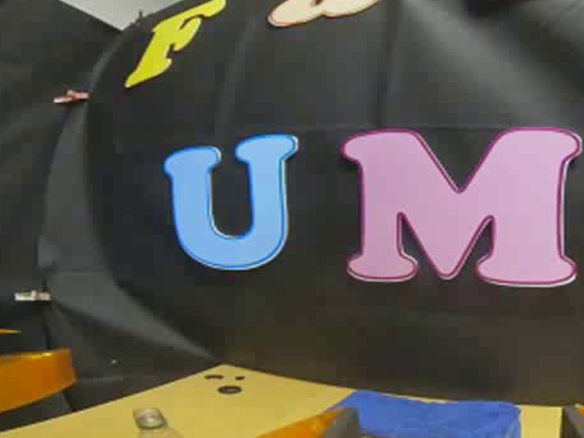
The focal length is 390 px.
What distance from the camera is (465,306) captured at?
535mm

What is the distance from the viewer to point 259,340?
2.552 feet

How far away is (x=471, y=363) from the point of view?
540 mm

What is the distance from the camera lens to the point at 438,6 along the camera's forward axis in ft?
1.748

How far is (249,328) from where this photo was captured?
786mm

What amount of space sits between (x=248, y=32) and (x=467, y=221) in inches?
25.98

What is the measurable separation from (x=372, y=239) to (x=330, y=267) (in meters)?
0.103

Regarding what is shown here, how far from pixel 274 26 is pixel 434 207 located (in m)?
0.581

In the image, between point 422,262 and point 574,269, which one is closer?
point 574,269

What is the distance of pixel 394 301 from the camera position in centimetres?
60.0

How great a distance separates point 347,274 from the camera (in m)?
0.648

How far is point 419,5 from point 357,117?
0.266 meters

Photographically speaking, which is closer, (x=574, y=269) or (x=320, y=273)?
(x=574, y=269)

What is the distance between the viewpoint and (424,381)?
59.0cm

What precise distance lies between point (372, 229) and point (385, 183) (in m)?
0.085

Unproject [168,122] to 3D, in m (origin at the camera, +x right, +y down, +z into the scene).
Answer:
(-0.293, -0.237, 0.750)

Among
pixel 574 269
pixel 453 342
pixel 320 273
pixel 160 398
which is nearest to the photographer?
pixel 574 269

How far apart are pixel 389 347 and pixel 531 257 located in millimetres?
302

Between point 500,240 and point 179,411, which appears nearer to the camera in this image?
point 500,240

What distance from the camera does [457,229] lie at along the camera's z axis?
20.69 inches

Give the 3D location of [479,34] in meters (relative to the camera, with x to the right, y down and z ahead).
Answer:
(0.250, -0.356, 0.500)

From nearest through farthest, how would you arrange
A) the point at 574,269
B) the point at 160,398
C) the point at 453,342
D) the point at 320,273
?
1. the point at 574,269
2. the point at 453,342
3. the point at 320,273
4. the point at 160,398

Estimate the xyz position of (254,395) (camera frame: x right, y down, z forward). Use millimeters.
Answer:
(-116, 423, 774)
